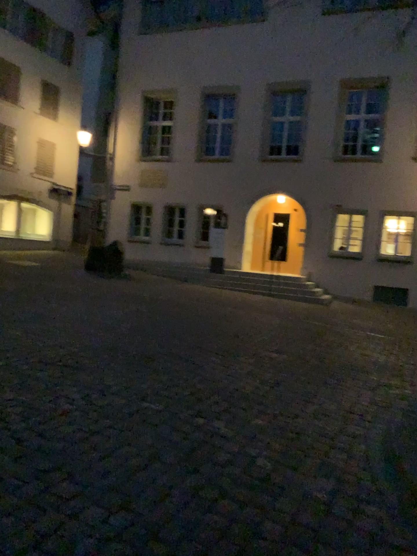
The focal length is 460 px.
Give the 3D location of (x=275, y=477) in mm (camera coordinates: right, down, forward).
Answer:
(395, 1192, 2672)

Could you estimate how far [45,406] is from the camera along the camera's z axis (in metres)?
3.35

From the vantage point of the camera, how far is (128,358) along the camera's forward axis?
16.0ft

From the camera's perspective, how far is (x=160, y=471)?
2.59m

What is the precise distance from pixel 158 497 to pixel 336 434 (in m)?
1.66

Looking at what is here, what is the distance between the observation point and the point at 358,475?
278cm

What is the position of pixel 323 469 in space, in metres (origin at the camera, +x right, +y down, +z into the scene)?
(0.71, 1.21, 2.83)

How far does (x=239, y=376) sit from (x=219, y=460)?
196 centimetres

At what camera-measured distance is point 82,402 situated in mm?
3516

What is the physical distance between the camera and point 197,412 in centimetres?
360

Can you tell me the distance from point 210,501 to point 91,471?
2.21 ft

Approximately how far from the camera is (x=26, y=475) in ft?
7.87

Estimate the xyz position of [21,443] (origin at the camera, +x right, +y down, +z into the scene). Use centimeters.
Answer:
(-111, 102, 275)

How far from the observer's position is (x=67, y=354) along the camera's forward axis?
4742 mm

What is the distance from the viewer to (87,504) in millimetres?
2199
